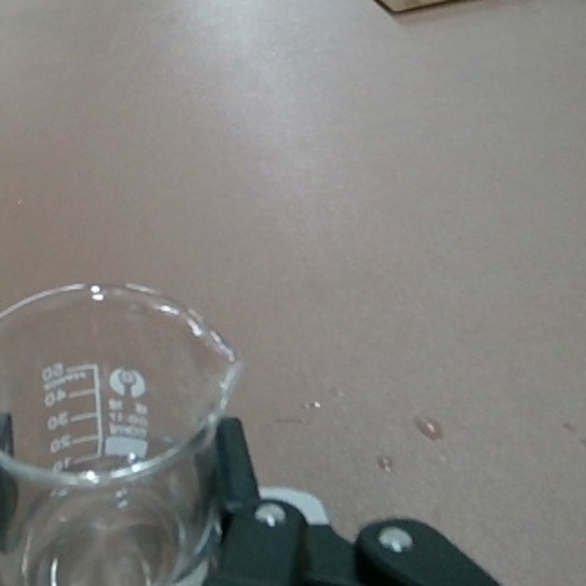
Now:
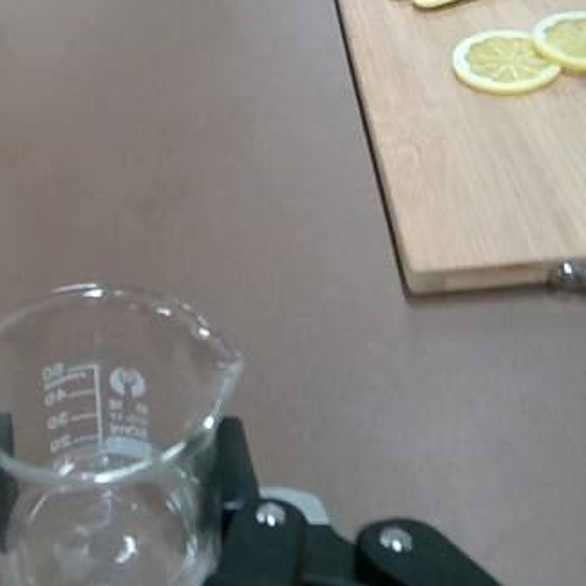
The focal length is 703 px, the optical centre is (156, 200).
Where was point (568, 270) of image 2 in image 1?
out of view
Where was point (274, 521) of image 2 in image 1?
on the gripper
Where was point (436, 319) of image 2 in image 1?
[418, 17]
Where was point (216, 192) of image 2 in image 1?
[224, 6]
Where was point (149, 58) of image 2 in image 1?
out of view
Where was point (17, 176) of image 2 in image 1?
[48, 30]
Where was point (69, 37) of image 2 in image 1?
out of view
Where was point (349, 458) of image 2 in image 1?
[371, 72]
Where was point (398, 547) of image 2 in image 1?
on the gripper
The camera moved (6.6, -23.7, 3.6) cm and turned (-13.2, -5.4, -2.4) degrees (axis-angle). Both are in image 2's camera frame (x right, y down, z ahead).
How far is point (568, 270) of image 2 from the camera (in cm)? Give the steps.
Match in image 1: out of view, so can't triangulate
Depth ~ 30.0 cm
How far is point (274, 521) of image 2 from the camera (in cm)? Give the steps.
Match in image 1: it moves with the camera, so can't triangulate
Depth ~ 11.4 cm
